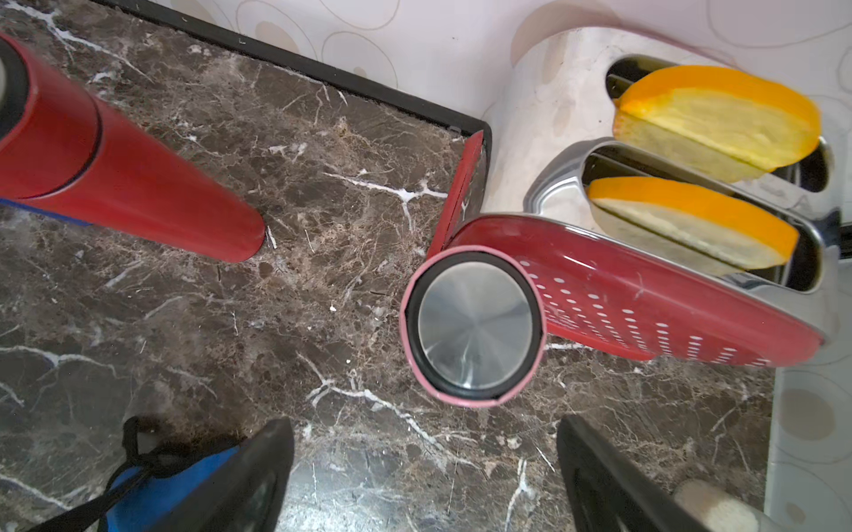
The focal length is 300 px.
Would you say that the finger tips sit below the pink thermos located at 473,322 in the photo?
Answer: Yes
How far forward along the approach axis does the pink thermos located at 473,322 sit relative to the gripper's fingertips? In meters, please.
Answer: 0.040 meters
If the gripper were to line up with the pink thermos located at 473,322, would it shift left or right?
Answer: Right
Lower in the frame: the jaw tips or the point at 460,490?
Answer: The point at 460,490
